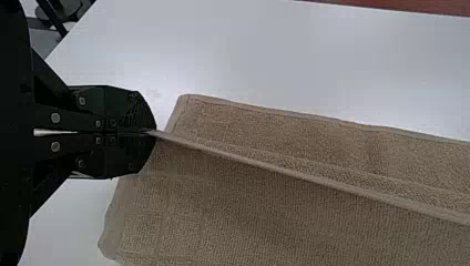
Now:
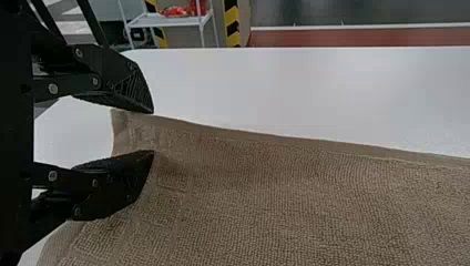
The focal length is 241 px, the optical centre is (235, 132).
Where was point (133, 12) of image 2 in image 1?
out of view
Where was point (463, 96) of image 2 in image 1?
[418, 66]
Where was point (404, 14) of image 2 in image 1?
out of view
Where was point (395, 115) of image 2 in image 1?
[361, 78]
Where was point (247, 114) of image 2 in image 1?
[244, 68]
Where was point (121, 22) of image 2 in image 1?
out of view
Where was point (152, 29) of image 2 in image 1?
out of view
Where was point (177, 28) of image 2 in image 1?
out of view
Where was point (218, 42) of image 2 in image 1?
out of view
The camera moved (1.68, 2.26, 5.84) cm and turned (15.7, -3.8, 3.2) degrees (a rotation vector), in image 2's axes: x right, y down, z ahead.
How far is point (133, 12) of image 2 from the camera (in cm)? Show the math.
Same point in image 1: out of view, so can't triangulate
Depth by eye ≈ 193.6 cm
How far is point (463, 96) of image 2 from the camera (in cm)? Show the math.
Same point in image 1: (418, 66)
Lens distortion: small
Without the rotation = (418, 66) rotated by (-15.7, 3.8, -3.2) degrees = (434, 121)
Shift in x = 434 - 463 = -29 px
Pixels from centre = 434 - 235 = 199 px
Depth = (focal length × move right - pixels from centre × move ahead) / shift = (241 × 1.68 - 199 × 5.84) / (-29) = (404.88 - 1162.16) / (-29) = -757.28 / (-29) = 26.1 cm
